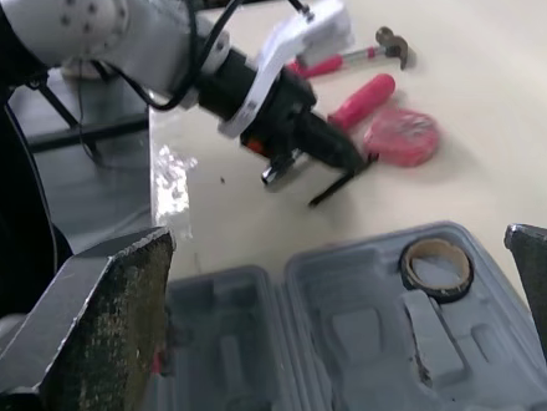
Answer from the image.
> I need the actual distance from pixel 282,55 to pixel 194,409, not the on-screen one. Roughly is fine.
~0.21 m
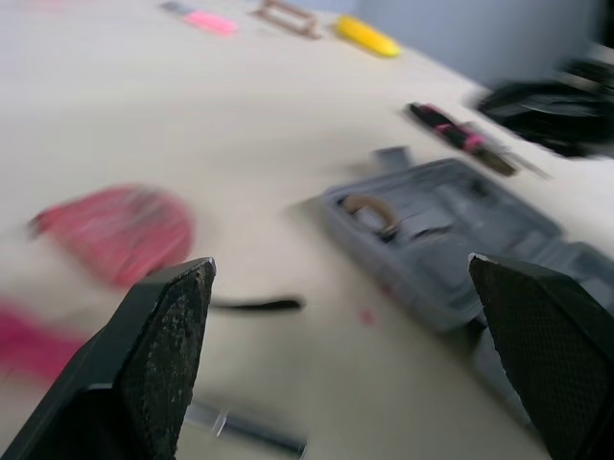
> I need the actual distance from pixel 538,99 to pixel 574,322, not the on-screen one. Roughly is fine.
~0.22 m
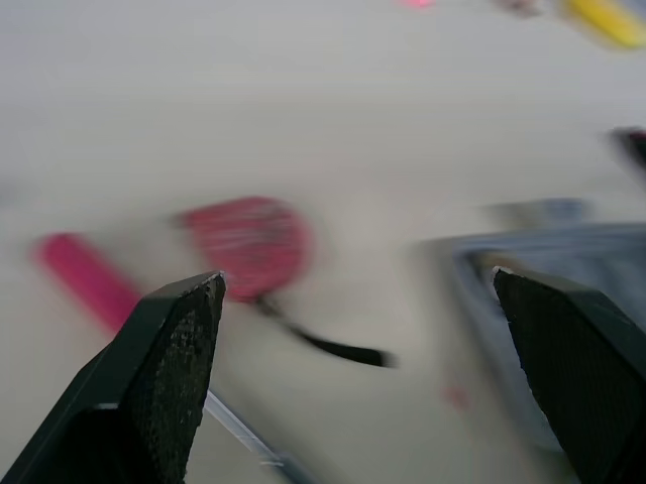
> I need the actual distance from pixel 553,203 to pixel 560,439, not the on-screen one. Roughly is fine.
~0.25 m
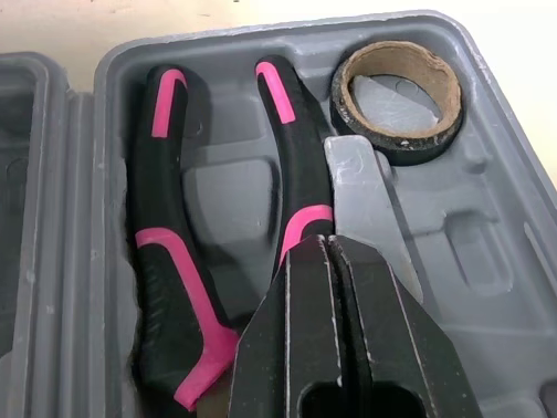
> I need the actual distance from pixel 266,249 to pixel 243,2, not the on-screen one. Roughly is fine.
~0.11 m
